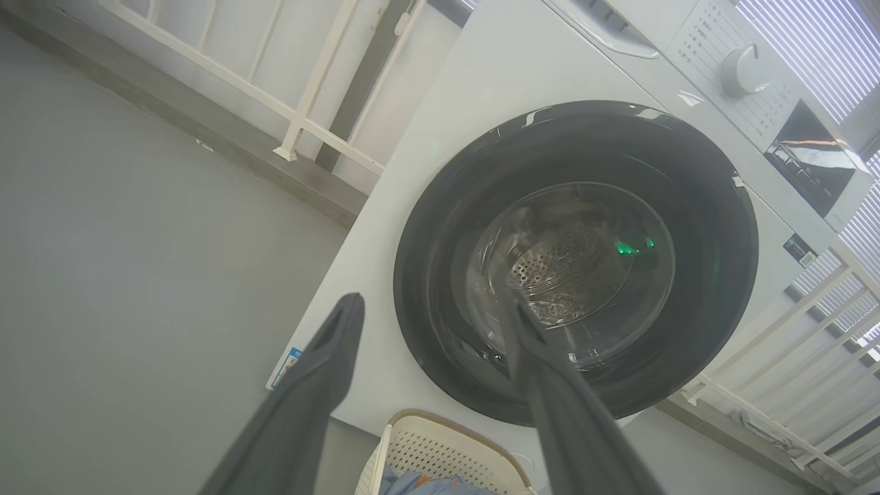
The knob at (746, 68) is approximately 5.8 centimeters in width.
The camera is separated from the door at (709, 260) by 42.9 centimeters.
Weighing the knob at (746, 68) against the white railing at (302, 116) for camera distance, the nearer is the knob.
